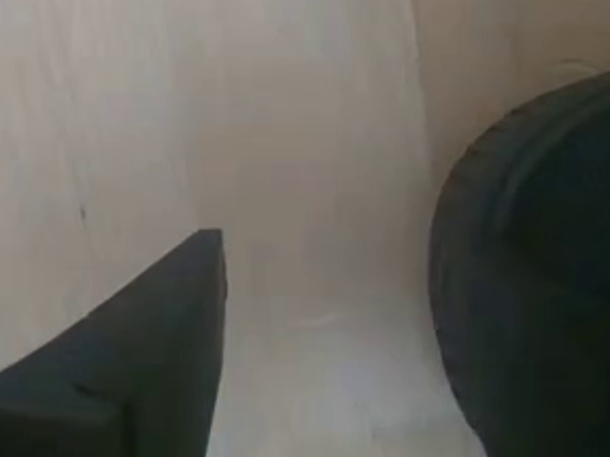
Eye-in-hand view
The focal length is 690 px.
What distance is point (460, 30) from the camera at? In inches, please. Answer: 5.4
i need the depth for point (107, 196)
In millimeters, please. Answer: 135
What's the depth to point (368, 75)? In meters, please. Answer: 0.136
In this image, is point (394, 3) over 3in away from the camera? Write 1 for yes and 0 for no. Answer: 1
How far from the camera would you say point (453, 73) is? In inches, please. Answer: 5.4
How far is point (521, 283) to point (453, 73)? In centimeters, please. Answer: 6.2
